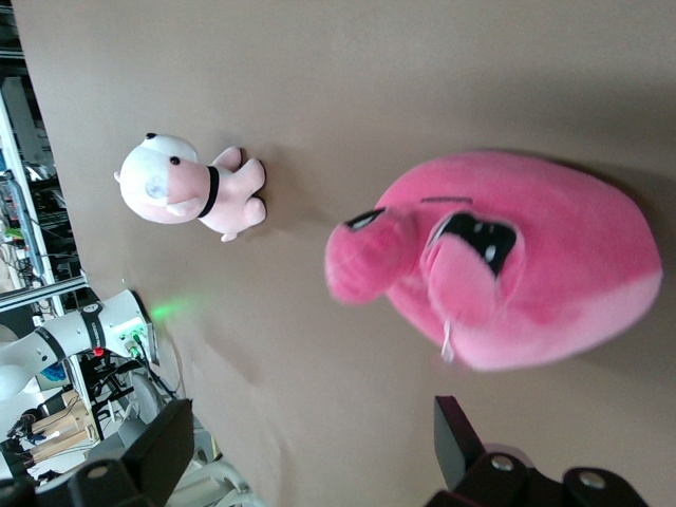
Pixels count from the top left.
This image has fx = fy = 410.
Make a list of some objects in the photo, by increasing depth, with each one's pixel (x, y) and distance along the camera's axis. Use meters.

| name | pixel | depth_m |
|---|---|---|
| pink plush toy | [503, 261] | 0.203 |
| white and pink dog figurine | [163, 180] | 0.477 |

